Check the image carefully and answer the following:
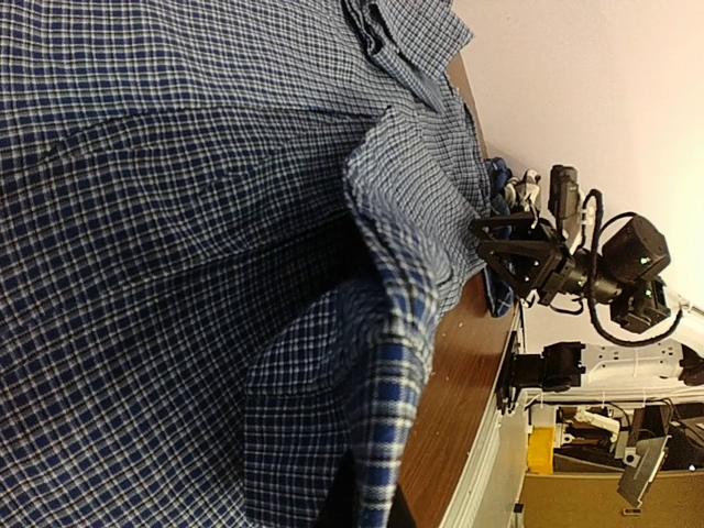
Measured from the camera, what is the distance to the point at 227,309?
154 millimetres

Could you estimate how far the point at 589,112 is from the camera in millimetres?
595

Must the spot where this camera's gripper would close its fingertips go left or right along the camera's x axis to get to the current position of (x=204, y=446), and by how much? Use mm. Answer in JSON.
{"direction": "left", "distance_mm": 64}

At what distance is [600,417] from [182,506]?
1538 millimetres

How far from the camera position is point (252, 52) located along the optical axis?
0.565ft

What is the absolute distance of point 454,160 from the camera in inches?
17.00

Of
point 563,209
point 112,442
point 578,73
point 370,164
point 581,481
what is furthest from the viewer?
point 581,481

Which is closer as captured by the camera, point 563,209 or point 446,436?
point 563,209

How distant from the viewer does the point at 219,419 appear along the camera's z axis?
5.43 inches

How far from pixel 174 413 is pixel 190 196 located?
88 mm

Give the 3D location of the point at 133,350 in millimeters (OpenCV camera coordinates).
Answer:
(-81, 27, 112)

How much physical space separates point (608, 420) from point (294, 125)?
1.526m

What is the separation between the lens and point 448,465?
1.262ft

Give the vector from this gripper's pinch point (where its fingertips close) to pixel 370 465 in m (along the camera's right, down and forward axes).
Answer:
(0.001, -0.012, -0.020)

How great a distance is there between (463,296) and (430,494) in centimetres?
24.1

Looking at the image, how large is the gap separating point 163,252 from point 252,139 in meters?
0.076

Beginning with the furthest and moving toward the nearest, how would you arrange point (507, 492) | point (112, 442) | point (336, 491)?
point (507, 492)
point (112, 442)
point (336, 491)

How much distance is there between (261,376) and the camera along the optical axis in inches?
5.76

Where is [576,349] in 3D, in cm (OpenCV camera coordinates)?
(38.8, 13.4, 58.2)

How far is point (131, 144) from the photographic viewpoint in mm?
116

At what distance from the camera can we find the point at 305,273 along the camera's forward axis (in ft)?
0.647

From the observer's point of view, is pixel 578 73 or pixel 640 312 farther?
pixel 578 73

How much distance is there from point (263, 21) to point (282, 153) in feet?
0.286

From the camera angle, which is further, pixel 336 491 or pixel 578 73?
pixel 578 73

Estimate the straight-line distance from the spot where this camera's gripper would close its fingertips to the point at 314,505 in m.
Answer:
0.042

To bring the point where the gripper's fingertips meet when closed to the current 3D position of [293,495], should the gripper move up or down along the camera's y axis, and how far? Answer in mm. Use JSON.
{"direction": "down", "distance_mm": 31}

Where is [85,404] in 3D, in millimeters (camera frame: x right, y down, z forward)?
(-90, 42, 92)
